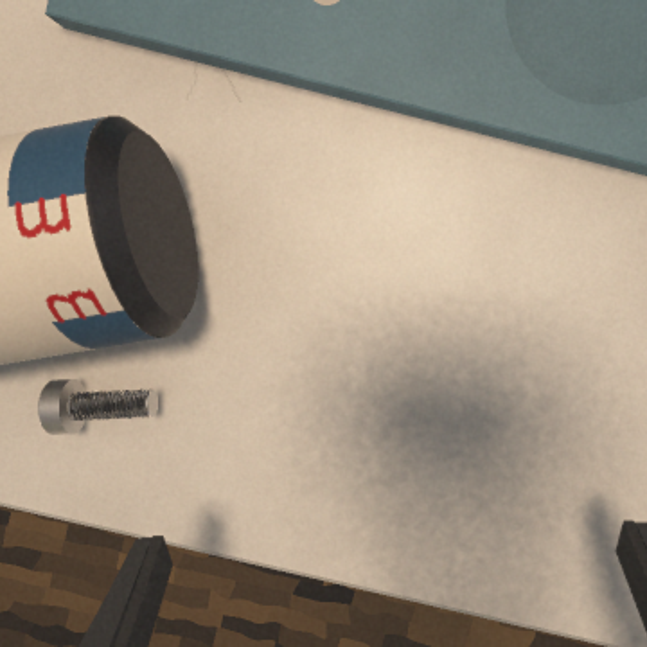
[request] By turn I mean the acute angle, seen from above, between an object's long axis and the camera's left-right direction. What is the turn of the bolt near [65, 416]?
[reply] About 3°
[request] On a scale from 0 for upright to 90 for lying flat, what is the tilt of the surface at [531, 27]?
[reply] About 90°
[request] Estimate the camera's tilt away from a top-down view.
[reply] About 8°
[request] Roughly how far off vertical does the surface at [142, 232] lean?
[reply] About 0°
